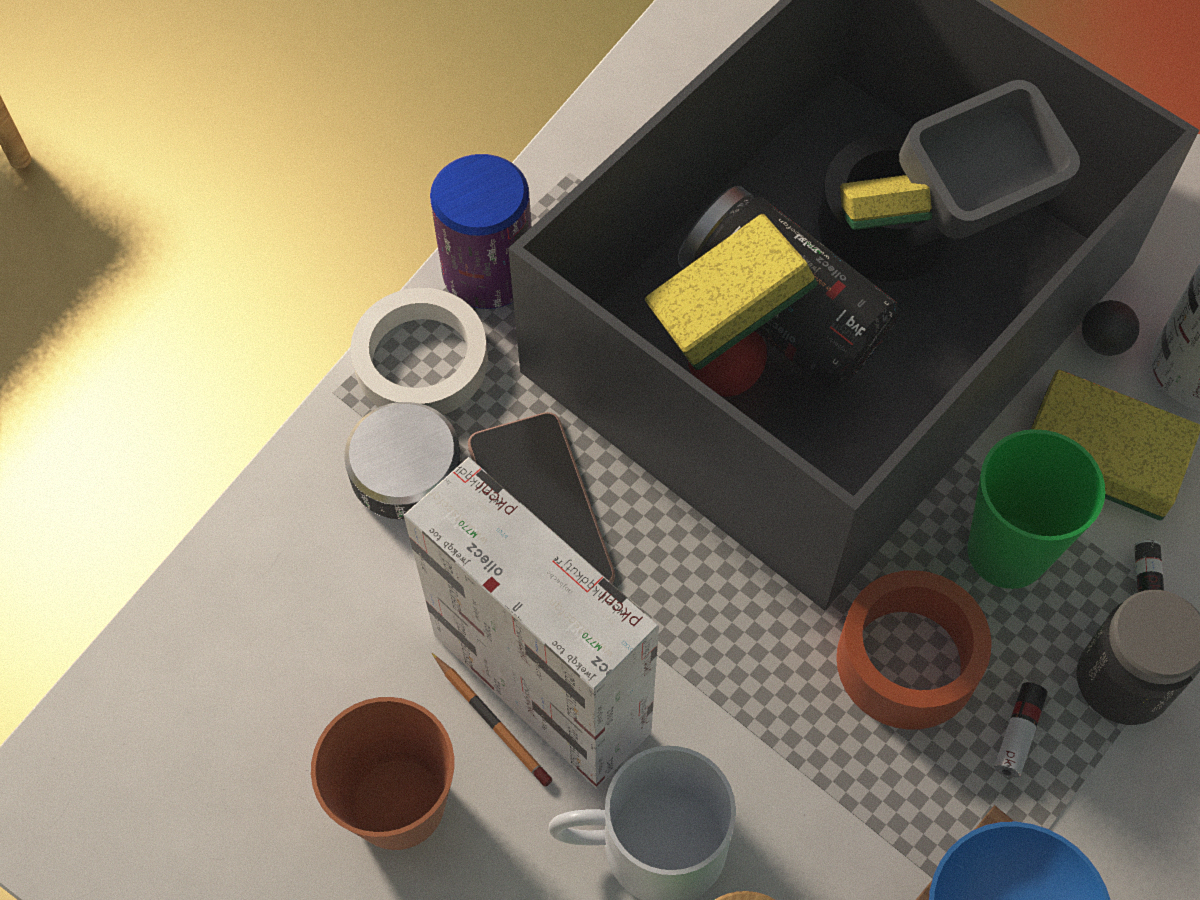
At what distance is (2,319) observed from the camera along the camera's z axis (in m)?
2.060

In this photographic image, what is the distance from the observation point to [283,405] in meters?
2.002

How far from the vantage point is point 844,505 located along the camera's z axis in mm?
1066

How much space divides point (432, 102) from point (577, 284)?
3.351 ft

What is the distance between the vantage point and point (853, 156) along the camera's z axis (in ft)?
4.376

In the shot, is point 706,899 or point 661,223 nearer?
point 706,899

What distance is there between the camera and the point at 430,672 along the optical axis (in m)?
1.192

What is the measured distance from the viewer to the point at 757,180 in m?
1.382

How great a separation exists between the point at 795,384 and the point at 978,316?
0.159 m

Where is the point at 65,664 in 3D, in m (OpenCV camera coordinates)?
(-0.590, 0.237, 1.854)

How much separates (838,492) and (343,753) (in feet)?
1.208

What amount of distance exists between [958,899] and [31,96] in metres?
1.701

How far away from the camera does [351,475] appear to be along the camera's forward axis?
1.226m

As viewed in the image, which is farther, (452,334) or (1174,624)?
(452,334)

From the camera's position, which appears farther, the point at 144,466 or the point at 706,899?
the point at 144,466

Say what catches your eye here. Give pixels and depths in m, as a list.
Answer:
- ball (1110, 328): 1.275 m

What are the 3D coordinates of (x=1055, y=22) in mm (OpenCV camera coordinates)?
(615, -577, 2268)

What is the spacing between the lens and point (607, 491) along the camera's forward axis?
125.6 cm
